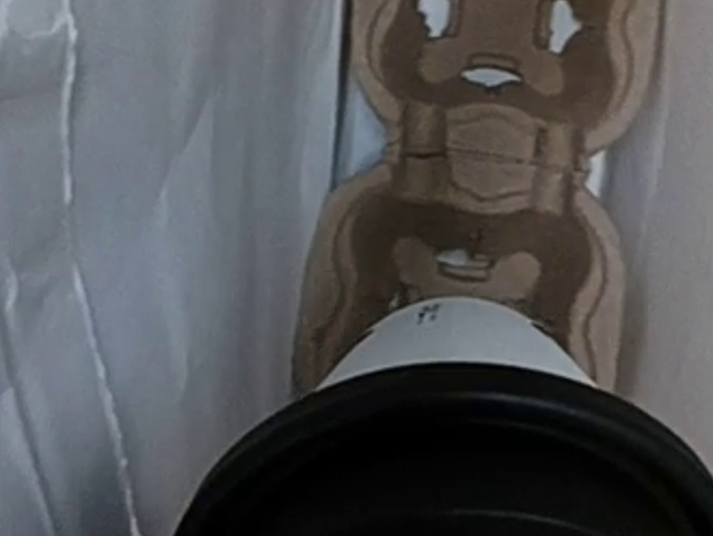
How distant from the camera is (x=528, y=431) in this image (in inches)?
3.40

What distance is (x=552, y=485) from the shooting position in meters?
0.08

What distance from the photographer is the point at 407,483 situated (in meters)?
0.08

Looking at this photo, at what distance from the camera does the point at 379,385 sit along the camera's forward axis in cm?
8.9

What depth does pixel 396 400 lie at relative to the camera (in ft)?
0.29

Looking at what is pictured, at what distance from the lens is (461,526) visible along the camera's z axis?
7.5 cm

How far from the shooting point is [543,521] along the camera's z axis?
0.242 ft

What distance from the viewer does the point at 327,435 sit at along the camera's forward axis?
0.09m

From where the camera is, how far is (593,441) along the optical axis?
0.280ft

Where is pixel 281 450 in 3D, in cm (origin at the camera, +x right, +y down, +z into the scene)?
(-0.9, 2.3, 8.9)
